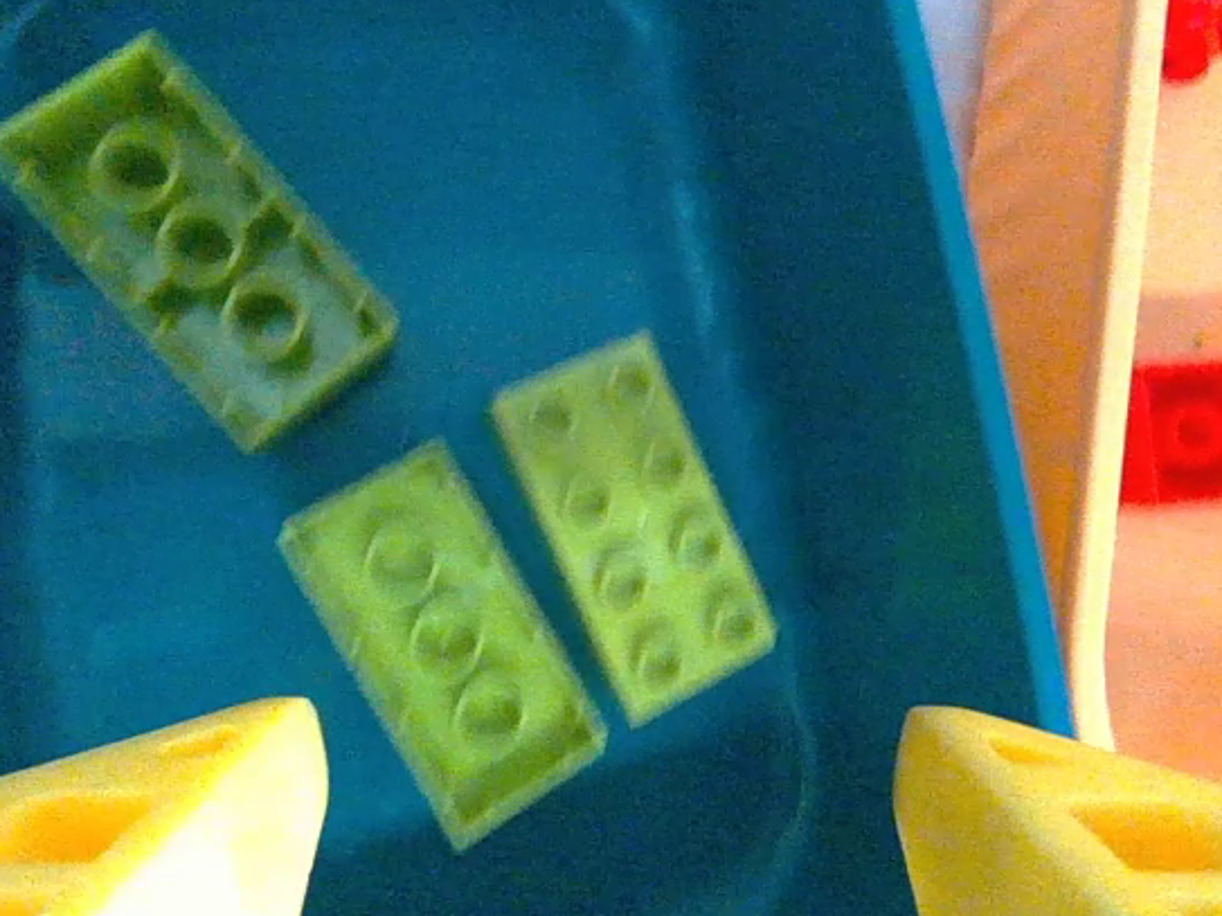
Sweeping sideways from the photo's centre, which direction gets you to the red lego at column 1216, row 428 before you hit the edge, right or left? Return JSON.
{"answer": "right"}
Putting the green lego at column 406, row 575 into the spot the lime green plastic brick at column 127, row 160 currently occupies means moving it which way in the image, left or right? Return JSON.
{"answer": "left"}
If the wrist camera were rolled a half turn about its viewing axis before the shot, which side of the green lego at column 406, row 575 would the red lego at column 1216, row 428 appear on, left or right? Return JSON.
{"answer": "left"}
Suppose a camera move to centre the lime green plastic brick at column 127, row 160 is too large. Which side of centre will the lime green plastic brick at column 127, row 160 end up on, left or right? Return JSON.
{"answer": "right"}
